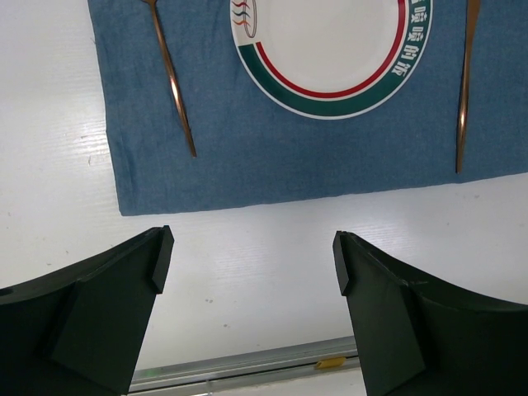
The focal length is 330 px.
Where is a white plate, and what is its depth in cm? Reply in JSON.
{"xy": [328, 59], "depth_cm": 33.7}
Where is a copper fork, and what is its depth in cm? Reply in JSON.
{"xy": [171, 73], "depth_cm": 33.0}
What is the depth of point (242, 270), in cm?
39.4
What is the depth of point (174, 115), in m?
0.340
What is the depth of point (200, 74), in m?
0.333
